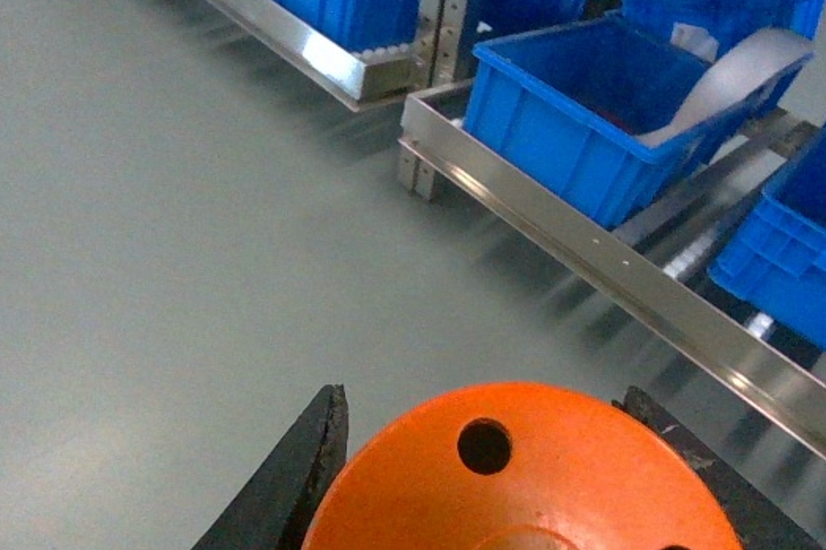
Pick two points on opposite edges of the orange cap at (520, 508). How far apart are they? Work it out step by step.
Actual span ≈ 4.3 cm
Edges: (319, 508), (721, 508)
Span in the image = 721 − 319 = 402 px
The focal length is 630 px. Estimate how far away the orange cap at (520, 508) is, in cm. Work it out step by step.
Distance from the camera = focal length × actual span ÷ span in the image = 630 × 4.3 ÷ 402 = 6.7 cm
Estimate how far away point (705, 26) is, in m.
1.304
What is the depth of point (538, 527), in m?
0.063
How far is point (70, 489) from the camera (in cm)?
99.1
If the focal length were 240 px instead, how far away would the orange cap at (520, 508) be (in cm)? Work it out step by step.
Distance from the camera = focal length × actual span ÷ span in the image = 240 × 4.3 ÷ 402 = 2.6 cm
